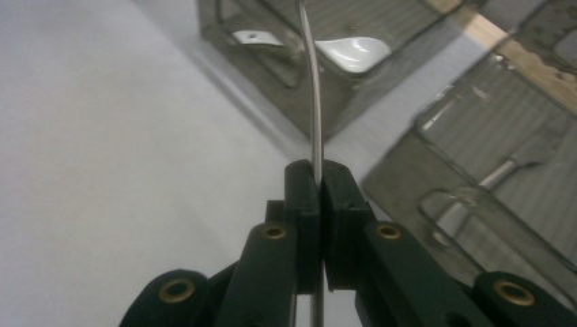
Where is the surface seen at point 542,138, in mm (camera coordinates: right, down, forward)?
(241, -24, 278)

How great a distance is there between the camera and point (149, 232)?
178 mm

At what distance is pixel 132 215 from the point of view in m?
0.180

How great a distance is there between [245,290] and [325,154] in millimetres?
182

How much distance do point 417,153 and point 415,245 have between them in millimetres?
104

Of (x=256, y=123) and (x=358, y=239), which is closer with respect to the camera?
(x=358, y=239)

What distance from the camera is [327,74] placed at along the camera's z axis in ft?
0.559

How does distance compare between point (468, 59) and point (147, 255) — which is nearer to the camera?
point (147, 255)

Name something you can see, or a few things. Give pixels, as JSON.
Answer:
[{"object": "thin metal utensil", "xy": [315, 101]}]

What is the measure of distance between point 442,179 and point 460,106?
160 millimetres

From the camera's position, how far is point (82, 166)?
0.615ft

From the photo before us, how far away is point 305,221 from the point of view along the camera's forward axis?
0.245 ft

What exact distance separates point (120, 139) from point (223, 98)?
7.9cm

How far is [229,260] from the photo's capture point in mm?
179

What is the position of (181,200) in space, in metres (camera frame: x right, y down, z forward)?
(-0.068, 0.024, 0.190)

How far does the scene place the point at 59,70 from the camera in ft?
0.707

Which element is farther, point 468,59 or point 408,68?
point 468,59

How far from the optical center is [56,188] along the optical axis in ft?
0.587
